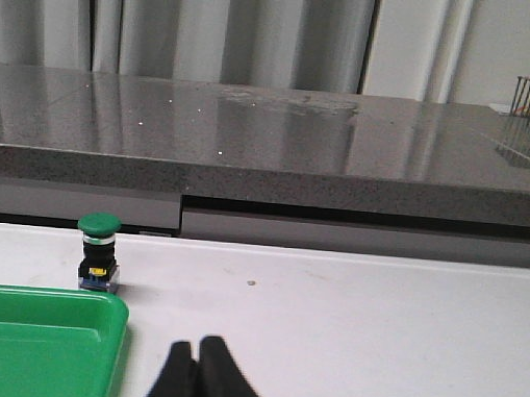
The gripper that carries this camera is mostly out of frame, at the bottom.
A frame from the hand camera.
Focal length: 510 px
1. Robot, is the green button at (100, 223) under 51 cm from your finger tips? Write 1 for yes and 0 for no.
1
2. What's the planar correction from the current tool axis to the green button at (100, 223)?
left by 8.8 cm; down by 8.0 cm
